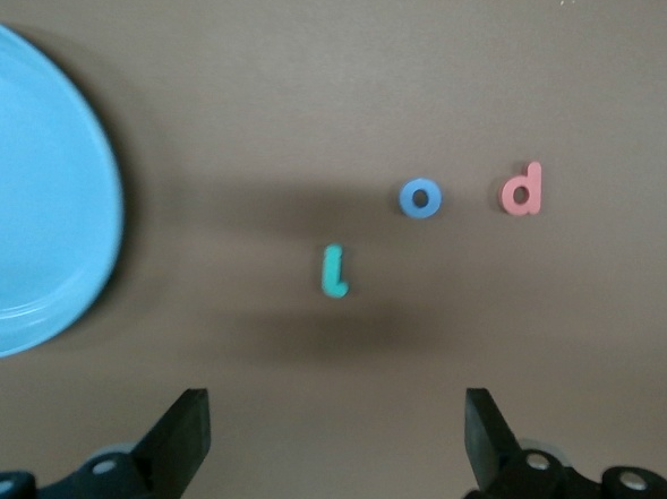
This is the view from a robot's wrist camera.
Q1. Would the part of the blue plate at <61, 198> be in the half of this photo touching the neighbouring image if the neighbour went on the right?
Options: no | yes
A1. no

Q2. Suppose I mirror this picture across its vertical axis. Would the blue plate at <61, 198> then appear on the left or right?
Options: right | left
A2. right

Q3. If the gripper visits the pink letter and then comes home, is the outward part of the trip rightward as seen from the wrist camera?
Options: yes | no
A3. yes

